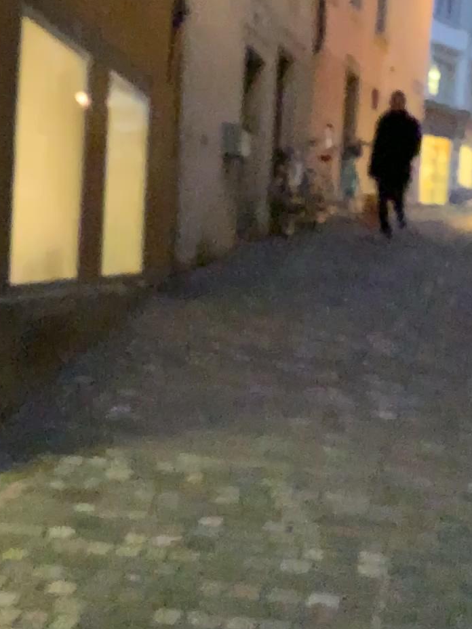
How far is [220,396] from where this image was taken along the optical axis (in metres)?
4.95

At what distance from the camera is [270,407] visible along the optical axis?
483cm

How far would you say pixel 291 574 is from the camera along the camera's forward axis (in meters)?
3.05

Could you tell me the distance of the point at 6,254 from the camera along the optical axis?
451 centimetres

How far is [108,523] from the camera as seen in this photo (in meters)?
3.44

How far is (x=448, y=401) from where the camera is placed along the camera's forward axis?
16.2ft

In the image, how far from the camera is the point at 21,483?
3.84 metres
